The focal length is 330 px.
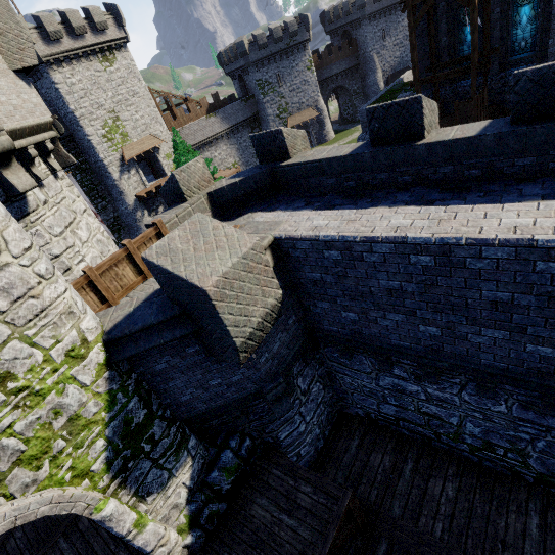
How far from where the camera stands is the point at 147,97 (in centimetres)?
3832

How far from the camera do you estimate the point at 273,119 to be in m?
50.0

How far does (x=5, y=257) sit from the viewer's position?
4.24m

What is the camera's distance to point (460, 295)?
4.94 m

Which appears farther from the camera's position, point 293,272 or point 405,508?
point 405,508

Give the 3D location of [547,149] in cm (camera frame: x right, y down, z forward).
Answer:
(532, -253, 650)

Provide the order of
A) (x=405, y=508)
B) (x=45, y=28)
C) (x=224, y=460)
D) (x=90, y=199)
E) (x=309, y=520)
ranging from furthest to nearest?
1. (x=90, y=199)
2. (x=45, y=28)
3. (x=405, y=508)
4. (x=224, y=460)
5. (x=309, y=520)

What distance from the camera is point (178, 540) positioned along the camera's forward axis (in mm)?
6625

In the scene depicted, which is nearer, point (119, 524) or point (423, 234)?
point (423, 234)

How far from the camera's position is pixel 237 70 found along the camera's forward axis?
162 ft

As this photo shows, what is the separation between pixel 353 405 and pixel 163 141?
3939cm

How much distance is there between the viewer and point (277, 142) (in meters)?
10.2

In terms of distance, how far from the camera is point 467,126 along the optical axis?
7.57 meters

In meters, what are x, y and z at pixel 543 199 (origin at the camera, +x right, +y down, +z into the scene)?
(5.01, -1.47, 6.21)

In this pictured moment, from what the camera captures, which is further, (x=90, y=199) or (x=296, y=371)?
(x=90, y=199)

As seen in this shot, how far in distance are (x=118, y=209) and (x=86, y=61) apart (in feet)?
48.7

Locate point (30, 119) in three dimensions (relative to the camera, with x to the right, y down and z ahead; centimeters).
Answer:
(-660, -423, 865)

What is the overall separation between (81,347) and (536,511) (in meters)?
9.88

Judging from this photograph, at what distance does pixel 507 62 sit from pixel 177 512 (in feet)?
97.2

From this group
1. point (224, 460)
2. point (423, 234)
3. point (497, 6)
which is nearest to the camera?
point (423, 234)

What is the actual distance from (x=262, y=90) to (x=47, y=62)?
1058 inches

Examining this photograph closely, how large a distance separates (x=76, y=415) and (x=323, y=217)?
5.35 meters

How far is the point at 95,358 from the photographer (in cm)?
524
